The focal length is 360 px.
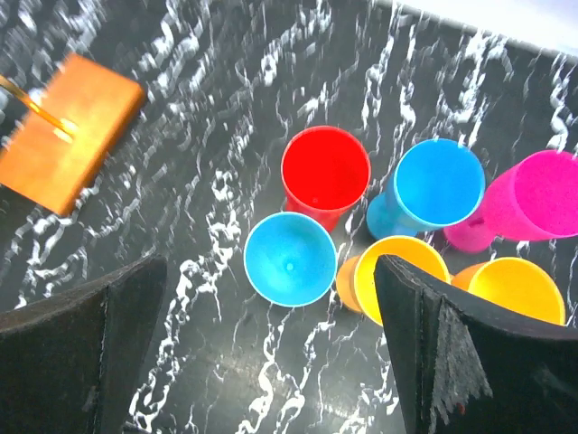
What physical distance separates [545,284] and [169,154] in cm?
46.8

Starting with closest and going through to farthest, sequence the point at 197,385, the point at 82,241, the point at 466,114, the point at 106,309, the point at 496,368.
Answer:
1. the point at 496,368
2. the point at 106,309
3. the point at 197,385
4. the point at 82,241
5. the point at 466,114

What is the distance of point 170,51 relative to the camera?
1.764 ft

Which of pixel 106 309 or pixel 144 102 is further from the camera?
pixel 144 102

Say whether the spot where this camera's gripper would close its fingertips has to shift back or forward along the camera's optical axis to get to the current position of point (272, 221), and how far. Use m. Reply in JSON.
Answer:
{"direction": "forward", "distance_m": 0.178}

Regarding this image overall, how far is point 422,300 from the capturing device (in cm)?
10.1

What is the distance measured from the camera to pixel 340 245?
0.481m

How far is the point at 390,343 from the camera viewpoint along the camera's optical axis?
130mm

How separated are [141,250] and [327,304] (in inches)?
10.25

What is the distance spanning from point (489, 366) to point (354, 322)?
40.9 cm

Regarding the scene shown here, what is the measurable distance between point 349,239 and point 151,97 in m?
0.355

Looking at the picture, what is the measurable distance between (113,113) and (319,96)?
0.967 ft

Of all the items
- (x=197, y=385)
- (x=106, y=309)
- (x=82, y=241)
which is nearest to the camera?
(x=106, y=309)

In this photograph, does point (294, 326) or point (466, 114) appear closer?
point (294, 326)

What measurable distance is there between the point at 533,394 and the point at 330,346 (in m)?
0.419

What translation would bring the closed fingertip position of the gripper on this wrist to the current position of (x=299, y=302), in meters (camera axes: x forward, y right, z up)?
(0.162, 0.017, -0.055)

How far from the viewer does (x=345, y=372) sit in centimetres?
45.1

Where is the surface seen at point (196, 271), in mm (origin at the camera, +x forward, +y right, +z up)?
(475, -125, -68)

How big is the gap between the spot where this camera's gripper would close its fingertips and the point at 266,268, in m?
0.212

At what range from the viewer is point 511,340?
63 mm

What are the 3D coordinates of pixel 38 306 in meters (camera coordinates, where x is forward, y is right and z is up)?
(0.086, -0.062, -0.021)

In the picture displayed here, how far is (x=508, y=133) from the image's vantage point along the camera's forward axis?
51.1cm

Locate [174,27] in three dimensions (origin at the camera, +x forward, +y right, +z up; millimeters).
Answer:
(545, -178, 298)

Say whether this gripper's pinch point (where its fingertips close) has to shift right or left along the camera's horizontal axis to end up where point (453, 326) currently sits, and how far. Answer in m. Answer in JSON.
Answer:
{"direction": "right", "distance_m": 0.047}

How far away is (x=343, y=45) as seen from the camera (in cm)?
53.9

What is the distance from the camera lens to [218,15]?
21.64 inches

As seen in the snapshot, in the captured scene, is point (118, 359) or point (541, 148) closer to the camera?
point (118, 359)
